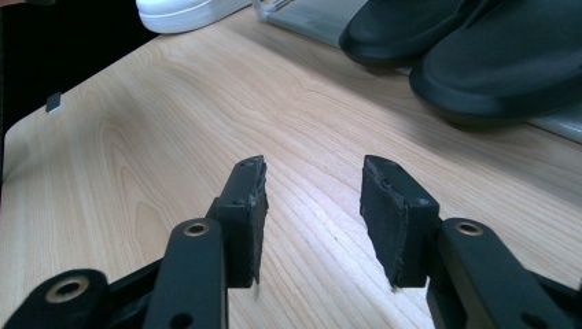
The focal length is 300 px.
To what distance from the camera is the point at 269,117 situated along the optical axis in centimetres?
27.0

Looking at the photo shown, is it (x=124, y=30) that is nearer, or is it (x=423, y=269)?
(x=423, y=269)

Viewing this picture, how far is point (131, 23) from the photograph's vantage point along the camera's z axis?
1.624 ft

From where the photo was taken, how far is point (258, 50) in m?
0.355

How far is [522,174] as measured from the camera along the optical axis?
0.171 m

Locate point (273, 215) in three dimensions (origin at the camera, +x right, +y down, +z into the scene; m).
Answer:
(-0.011, 0.035, 0.203)

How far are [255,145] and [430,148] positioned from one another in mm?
133

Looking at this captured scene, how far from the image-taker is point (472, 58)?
187mm

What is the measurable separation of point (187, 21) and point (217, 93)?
196mm

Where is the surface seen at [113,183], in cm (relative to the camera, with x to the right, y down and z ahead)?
(-16.4, 1.8, 27.6)

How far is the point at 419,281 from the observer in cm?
8.0

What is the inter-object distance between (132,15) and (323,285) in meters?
0.532

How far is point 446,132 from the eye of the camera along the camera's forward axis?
0.671 feet

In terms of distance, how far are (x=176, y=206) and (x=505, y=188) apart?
0.223 meters

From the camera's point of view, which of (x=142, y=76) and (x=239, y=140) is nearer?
(x=239, y=140)

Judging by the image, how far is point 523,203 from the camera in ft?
0.528

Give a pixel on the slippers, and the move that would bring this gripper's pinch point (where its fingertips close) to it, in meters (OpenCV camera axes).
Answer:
(482, 56), offset (0.112, -0.074, 0.073)

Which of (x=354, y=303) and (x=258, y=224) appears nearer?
(x=258, y=224)
